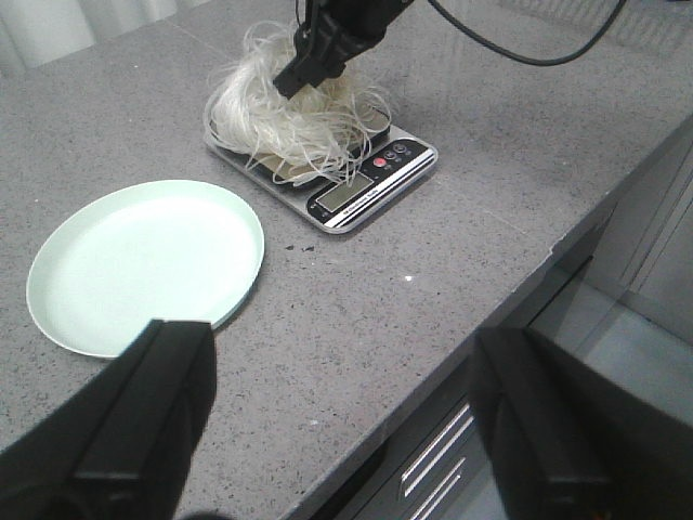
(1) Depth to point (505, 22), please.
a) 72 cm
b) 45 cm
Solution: a) 72 cm
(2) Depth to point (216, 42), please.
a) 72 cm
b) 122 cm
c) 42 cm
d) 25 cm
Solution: a) 72 cm
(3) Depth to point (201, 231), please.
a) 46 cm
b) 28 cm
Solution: a) 46 cm
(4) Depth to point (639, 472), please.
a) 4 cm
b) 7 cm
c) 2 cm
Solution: b) 7 cm
